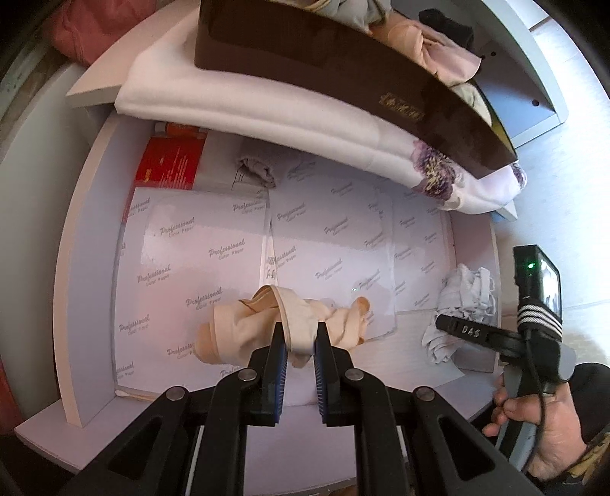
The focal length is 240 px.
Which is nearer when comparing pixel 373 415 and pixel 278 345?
pixel 373 415

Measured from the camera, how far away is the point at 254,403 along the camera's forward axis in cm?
6.6

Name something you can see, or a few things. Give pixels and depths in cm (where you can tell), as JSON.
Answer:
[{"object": "beige garment", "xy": [266, 324], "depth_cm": 13.1}, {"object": "dark brown box", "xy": [343, 72]}, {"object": "white drawer", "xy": [88, 267]}, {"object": "red printed packet", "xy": [171, 163]}, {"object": "small grey cloth", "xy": [255, 171]}]

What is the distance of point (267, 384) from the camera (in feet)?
0.237

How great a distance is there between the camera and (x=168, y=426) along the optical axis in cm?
4.7

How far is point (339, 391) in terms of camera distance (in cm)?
7.0

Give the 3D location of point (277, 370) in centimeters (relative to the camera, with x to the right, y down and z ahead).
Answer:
(-0.9, 4.1, 7.9)

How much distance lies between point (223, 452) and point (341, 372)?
2.06 inches

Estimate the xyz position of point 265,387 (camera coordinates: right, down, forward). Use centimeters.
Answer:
(-1.3, 4.4, 7.1)

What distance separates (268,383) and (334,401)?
0.077 feet

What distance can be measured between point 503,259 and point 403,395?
0.368m

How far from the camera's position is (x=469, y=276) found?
279 millimetres

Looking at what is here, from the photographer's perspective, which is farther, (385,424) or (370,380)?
(370,380)

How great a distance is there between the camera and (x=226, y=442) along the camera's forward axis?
0.045 metres

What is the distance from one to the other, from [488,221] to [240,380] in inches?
15.10

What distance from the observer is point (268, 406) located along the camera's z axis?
0.064 metres

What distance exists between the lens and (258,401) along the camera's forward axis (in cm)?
6.7
